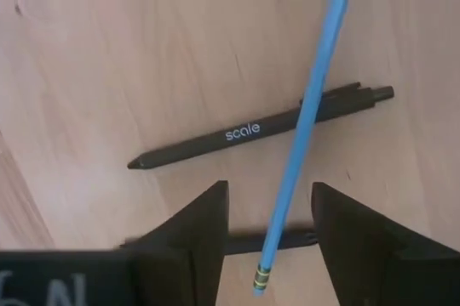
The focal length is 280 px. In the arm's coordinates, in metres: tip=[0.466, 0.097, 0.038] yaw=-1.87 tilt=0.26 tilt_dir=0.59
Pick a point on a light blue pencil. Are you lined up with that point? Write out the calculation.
Light blue pencil: pixel (303, 139)
Spot straight below the gripper: (282, 169)
Offset right in the picture ≈ 0.011 m
Offset up in the picture ≈ 0.018 m
Picture right, in the arm's axes = (cos(yaw), sin(yaw)) = (cos(-1.87), sin(-1.87)) = (-0.295, -0.956)
Picture up, in the arm's axes = (-sin(yaw), cos(yaw)) = (0.956, -0.295)
Move = offset right × picture right + offset up × picture up = 0.011 × (-0.295, -0.956) + 0.018 × (0.956, -0.295) = (0.014, -0.016) m
Goal = tip + move = (0.466, 0.097) + (0.014, -0.016) = (0.480, 0.081) m
Length of the move = √(0.014² + (-0.016)²) = 0.021 m
Lined up (within 0.02 m)? 0.021 ≥ 0.02, so no
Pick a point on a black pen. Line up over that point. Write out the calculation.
Black pen: pixel (256, 127)
Spot straight below the gripper: (282, 169)
Offset right in the picture ≈ -0.012 m
Offset up in the picture ≈ 0.023 m
Picture right, in the arm's axes = (cos(yaw), sin(yaw)) = (cos(-1.87), sin(-1.87)) = (-0.295, -0.956)
Picture up, in the arm's axes = (-sin(yaw), cos(yaw)) = (0.956, -0.295)
Move = offset right × picture right + offset up × picture up = -0.012 × (-0.295, -0.956) + 0.023 × (0.956, -0.295) = (0.026, 0.005) m
Goal = tip + move = (0.466, 0.097) + (0.026, 0.005) = (0.492, 0.102) m
Length of the move = √(0.026² + 0.005²) = 0.026 m
Lined up to begin with (within 0.02 m)? 0.026 ≥ 0.02, so no
